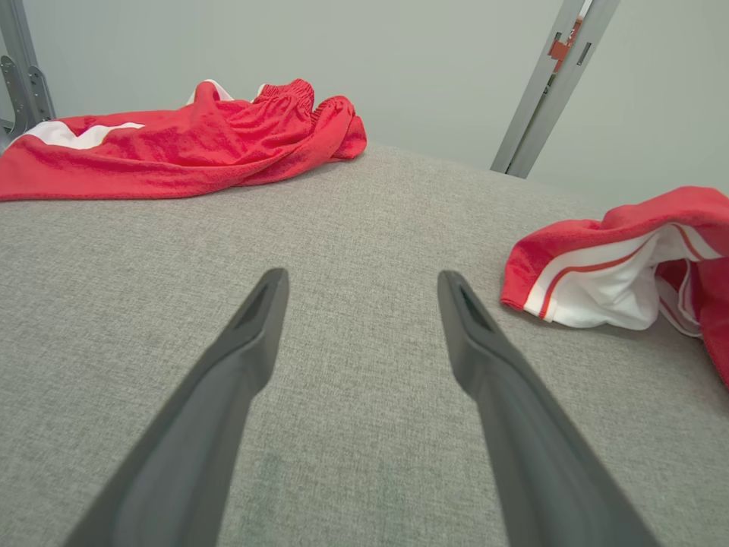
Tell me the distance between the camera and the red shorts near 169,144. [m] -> 0.278
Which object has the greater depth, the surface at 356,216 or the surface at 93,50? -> surface at 93,50
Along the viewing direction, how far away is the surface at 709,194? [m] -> 0.197
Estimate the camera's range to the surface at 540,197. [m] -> 0.389
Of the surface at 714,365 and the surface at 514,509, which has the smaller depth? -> surface at 514,509
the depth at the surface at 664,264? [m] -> 0.264
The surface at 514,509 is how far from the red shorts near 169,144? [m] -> 0.312
